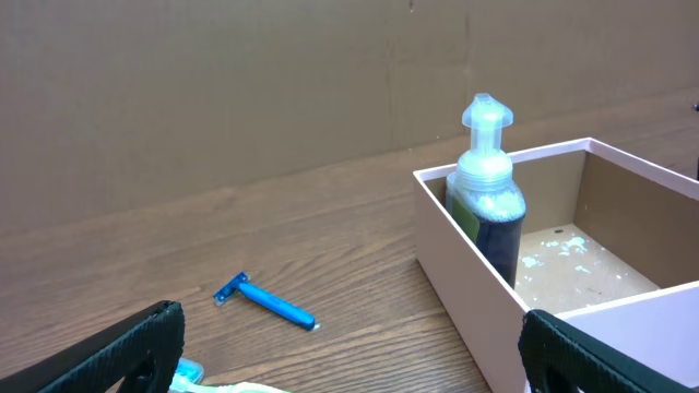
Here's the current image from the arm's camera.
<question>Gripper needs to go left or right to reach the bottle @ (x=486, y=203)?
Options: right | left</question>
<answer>right</answer>
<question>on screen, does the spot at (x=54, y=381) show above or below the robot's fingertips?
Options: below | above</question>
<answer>below</answer>
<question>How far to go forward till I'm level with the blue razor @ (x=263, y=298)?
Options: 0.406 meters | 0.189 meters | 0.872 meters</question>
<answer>0.189 meters</answer>
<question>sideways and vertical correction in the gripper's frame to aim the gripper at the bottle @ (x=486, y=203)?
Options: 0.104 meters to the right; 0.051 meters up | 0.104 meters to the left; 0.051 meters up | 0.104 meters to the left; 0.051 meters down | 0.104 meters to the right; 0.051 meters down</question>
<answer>0.104 meters to the right; 0.051 meters down</answer>
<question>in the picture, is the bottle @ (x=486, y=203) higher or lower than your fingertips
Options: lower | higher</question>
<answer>higher</answer>
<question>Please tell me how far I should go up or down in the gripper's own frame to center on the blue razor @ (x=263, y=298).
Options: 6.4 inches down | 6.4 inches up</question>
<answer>6.4 inches down</answer>
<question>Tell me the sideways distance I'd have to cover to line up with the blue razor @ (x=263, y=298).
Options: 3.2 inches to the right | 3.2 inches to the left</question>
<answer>3.2 inches to the left</answer>
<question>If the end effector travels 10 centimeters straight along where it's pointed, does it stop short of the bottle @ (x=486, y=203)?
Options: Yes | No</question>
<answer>Yes</answer>
